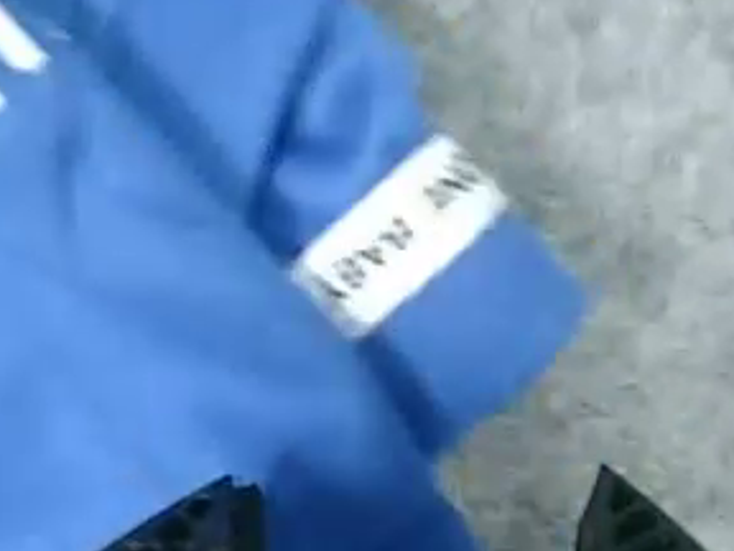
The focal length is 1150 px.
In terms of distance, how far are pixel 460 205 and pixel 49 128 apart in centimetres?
4.7

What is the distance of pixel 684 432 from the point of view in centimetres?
15.6

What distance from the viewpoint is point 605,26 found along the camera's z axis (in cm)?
13.5

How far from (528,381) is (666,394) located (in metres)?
0.022

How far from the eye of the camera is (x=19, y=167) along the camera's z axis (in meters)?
0.130

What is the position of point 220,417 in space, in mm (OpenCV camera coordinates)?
(-18, 17, 137)

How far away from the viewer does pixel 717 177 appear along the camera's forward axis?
14.1 centimetres

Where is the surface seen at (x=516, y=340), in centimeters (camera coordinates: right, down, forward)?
(1.8, 0.8, 14.3)

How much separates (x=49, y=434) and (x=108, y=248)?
0.025m

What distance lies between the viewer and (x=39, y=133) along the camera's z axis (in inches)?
5.11

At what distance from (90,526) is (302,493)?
2.7 cm

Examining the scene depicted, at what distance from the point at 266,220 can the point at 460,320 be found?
26 mm

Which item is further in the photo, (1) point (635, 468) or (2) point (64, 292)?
(1) point (635, 468)

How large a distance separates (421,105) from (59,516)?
0.066m

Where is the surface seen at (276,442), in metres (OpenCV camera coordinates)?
(-0.011, 0.020, 0.139)

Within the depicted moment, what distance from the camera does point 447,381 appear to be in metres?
0.144

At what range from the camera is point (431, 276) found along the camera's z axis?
14.0 cm

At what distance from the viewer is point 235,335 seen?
0.445 feet

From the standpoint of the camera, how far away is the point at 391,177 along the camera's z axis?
0.446 feet
